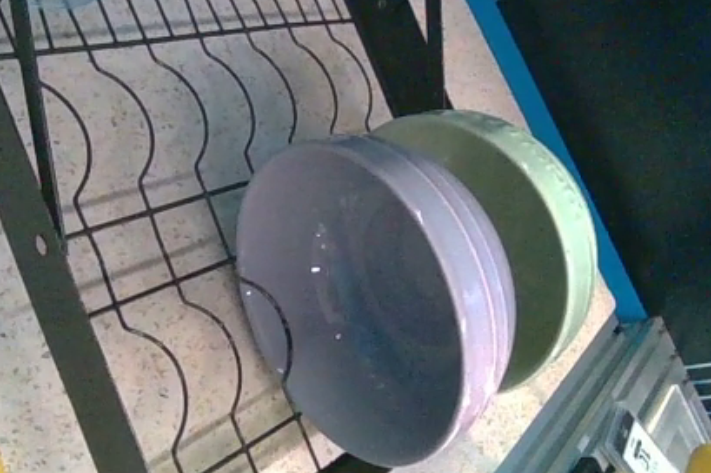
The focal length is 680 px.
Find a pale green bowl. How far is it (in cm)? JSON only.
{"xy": [539, 232], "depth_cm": 30.6}
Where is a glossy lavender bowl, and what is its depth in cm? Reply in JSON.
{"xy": [374, 310], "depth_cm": 36.0}
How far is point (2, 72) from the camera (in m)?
0.334
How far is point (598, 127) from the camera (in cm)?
66.5
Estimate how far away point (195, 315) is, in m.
0.365
